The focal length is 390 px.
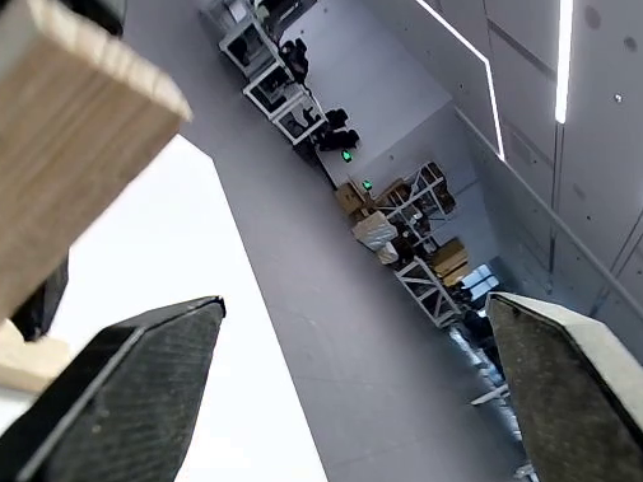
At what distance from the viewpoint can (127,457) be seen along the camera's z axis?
0.058 m

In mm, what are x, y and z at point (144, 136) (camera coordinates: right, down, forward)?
(-42, -24, 98)

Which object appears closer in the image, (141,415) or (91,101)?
(141,415)

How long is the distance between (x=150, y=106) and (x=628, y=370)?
108 millimetres

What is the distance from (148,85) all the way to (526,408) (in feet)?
0.360

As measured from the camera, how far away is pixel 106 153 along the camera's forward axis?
0.096 meters

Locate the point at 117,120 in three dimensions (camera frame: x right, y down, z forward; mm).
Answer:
(-46, -27, 93)

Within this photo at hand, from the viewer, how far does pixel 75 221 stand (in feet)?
0.340

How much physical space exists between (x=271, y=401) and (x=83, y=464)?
45.5 centimetres

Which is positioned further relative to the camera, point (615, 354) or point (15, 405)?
point (15, 405)

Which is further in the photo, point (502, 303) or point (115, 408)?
point (502, 303)

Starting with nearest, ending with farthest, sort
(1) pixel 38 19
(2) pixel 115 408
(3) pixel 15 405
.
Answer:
(2) pixel 115 408
(1) pixel 38 19
(3) pixel 15 405

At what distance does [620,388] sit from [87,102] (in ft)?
0.369

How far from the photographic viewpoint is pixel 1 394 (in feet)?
0.825

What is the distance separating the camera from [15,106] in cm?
8.3

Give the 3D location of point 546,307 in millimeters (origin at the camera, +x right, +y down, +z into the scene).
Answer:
(47, 14, 78)

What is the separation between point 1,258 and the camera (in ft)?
0.328

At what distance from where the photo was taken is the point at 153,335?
66mm

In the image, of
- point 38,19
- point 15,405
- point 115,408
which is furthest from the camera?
point 15,405

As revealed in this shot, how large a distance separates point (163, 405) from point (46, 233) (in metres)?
0.060

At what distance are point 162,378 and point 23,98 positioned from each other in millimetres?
62

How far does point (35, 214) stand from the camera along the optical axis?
0.097m

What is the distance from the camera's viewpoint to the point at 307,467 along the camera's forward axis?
43.8cm
